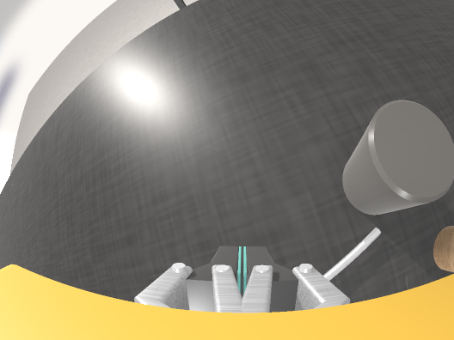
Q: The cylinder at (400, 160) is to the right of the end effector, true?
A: Yep
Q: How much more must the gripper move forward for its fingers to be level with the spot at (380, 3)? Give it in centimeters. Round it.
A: 5 centimeters
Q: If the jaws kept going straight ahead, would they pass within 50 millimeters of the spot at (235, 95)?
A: Nope
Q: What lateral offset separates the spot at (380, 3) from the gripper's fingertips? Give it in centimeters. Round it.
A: Right 13 centimeters
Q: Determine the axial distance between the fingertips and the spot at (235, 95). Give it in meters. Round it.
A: 0.05 meters
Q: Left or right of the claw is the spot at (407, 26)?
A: Right
